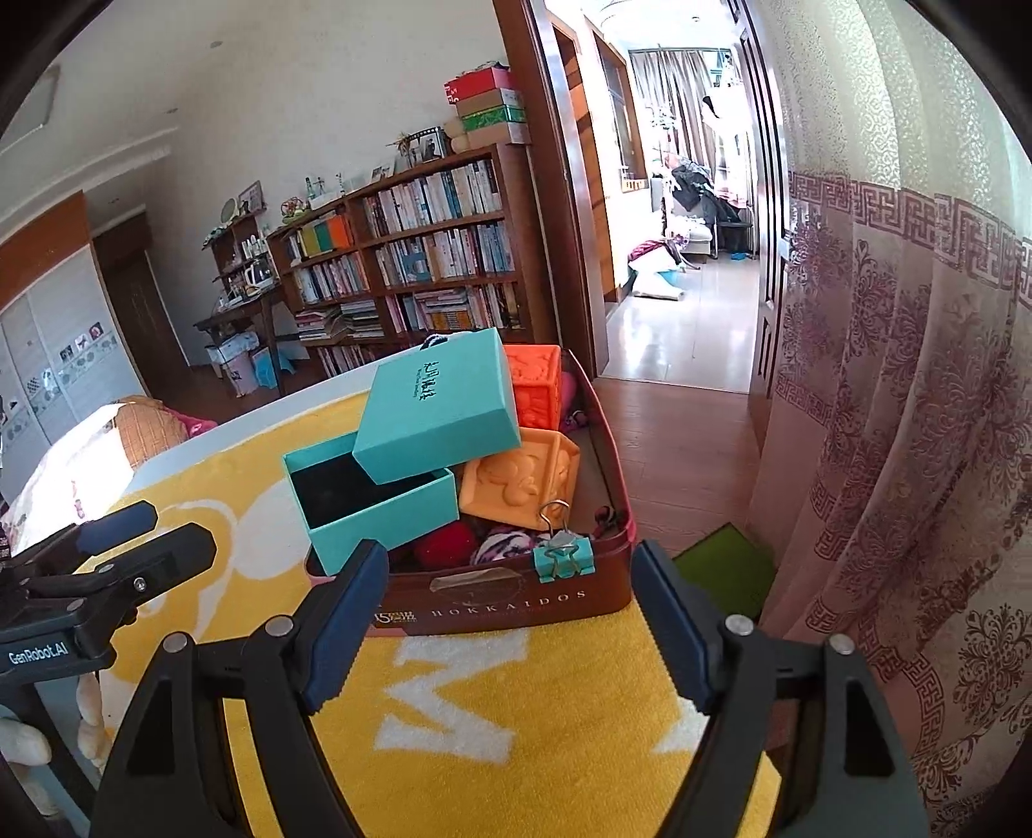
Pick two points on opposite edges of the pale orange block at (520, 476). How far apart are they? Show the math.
Actual span ~ 6.2 cm
Edges: (464, 466), (575, 486)
Apparent span = sqrt((575 - 464)**2 + (486 - 466)**2) = 113 px
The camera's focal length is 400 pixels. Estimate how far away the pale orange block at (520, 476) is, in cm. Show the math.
Distance from the camera = focal length * actual span / apparent span = 400 * 6.2 / 113 = 21.9 cm
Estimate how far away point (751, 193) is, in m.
2.958
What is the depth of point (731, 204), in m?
2.987
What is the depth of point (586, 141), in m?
1.920
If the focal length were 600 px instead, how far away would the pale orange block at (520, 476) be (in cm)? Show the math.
Distance from the camera = focal length * actual span / apparent span = 600 * 6.2 / 113 = 32.9 cm
